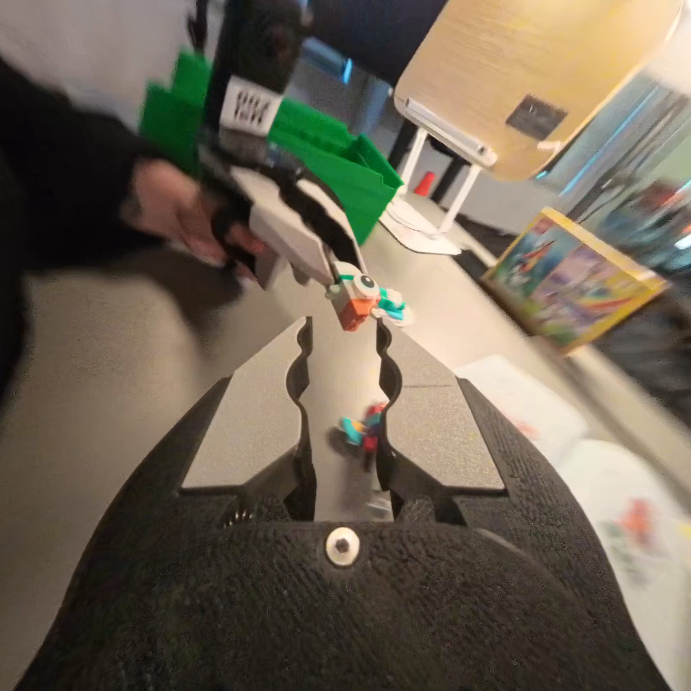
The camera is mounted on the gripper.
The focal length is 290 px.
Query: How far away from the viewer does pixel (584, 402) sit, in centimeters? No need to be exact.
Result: Roughly 38 centimeters from the viewpoint.
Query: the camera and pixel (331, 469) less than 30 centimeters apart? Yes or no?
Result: Yes.
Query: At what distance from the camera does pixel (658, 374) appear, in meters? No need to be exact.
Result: About 2.57 meters from the camera.
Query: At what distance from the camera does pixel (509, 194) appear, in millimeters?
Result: Looks like 3836 millimeters.
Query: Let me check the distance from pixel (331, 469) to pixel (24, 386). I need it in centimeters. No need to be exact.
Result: roughly 18 centimeters
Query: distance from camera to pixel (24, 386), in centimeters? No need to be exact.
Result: Roughly 16 centimeters from the viewpoint.
